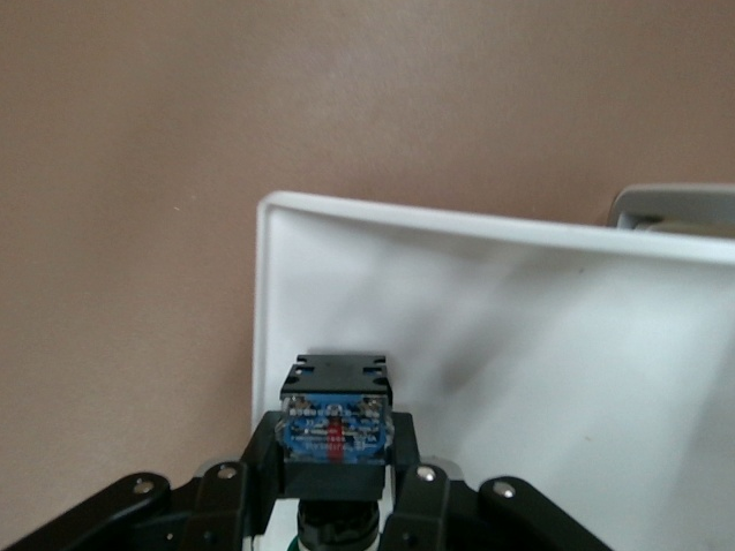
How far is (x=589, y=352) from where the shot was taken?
0.480ft

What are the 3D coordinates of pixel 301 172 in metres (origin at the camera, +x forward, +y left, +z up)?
(0.235, 0.034, 0.054)

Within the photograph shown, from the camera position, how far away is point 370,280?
6.18 inches

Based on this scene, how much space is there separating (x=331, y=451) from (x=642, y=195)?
7.05 inches

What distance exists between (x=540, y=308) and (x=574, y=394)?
3.2 centimetres

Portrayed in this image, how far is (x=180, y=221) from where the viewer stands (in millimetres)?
244

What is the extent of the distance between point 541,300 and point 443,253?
3.6 cm

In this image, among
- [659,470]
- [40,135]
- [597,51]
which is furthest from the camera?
[40,135]

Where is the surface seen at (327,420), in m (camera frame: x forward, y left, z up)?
(0.131, 0.012, -0.042)

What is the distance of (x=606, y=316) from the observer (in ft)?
0.47

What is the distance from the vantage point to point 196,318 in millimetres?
256

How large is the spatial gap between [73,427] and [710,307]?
1.097 ft

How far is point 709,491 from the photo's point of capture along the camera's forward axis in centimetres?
16.2

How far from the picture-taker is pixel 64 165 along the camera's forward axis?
0.786ft

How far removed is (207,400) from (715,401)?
0.813 ft

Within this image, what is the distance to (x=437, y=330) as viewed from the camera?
15.8 cm

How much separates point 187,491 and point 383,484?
5.4cm

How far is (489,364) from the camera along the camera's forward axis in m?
0.16

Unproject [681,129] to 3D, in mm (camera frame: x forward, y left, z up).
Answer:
(221, -157, 73)

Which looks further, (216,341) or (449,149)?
(216,341)

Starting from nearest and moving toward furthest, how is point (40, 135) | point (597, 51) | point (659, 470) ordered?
point (659, 470)
point (597, 51)
point (40, 135)
